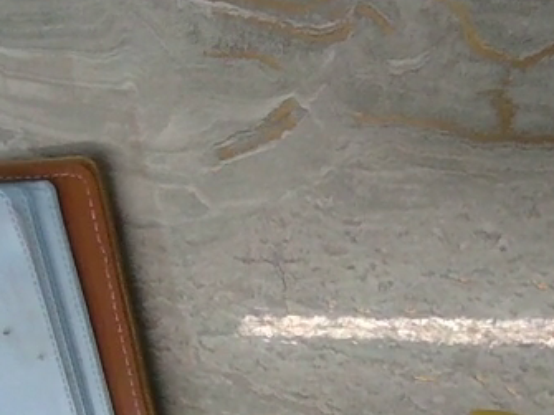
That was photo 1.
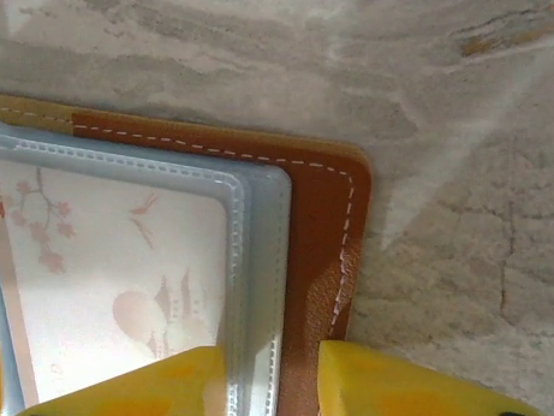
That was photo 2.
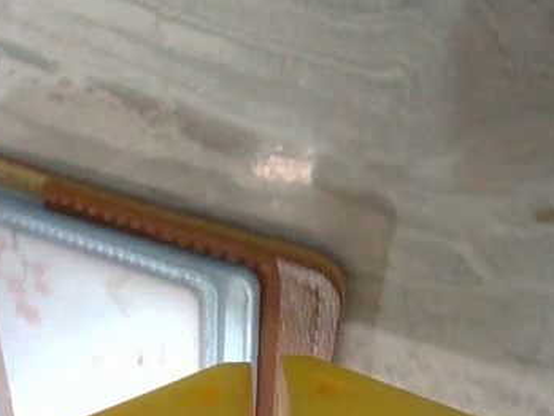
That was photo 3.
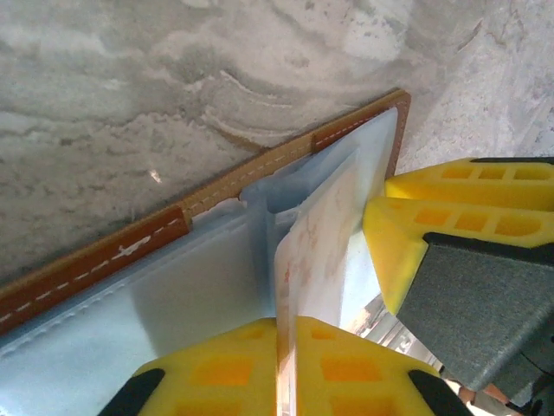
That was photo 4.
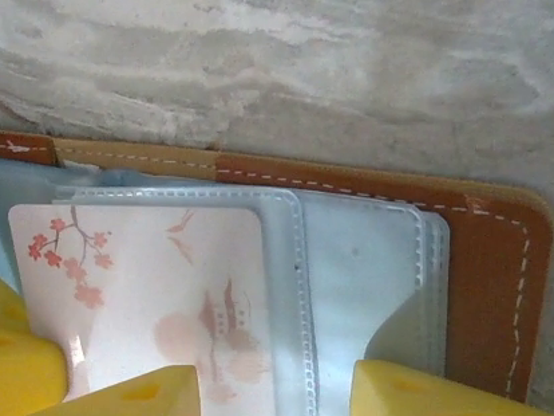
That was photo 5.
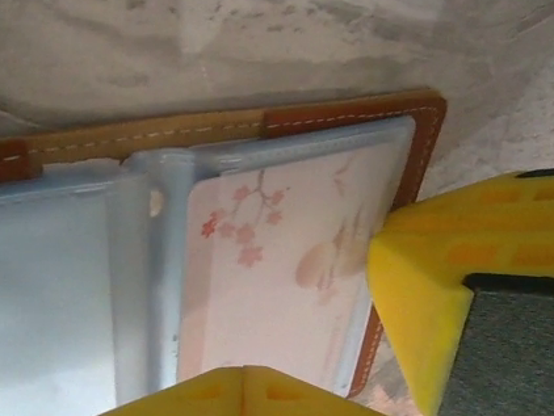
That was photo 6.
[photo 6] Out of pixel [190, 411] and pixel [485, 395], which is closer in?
pixel [190, 411]
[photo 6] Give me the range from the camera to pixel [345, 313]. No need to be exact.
145 mm
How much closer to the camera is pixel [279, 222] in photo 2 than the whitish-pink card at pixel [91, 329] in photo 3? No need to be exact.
36 mm
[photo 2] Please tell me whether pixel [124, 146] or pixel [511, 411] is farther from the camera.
pixel [124, 146]
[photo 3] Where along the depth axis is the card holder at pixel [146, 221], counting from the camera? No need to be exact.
108 mm
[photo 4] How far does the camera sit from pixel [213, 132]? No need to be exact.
72 mm
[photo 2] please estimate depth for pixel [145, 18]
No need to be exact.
81 mm
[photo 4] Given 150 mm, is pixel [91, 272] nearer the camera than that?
yes
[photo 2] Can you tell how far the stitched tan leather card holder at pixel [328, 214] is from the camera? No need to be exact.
83 mm
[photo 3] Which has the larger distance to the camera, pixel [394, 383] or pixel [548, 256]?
pixel [394, 383]
